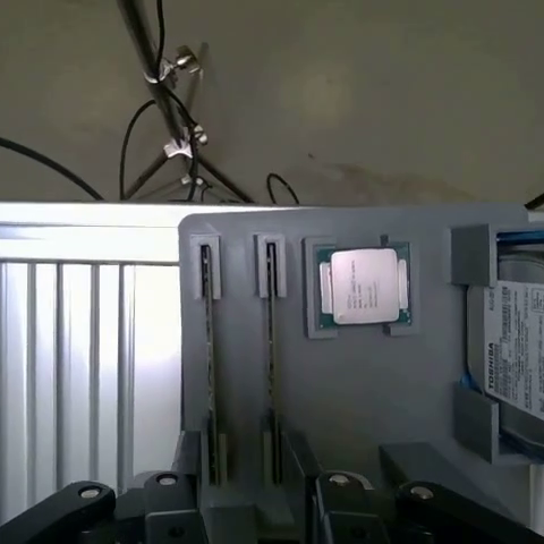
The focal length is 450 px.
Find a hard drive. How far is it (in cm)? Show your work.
Pixel: (526, 351)
Edges: (519, 237), (519, 449)
Apparent size = 449 - 237 = 212 px
True size ~ 10.5 cm
Depth = focal length * true size / apparent size = 450 * 10.5 / 212 = 22.3 cm
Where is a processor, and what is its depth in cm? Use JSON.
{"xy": [362, 286], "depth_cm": 25.2}
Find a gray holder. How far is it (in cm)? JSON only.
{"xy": [345, 397], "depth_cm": 26.7}
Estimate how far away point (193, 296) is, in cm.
26.3
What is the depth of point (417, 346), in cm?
26.5
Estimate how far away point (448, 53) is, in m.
1.121
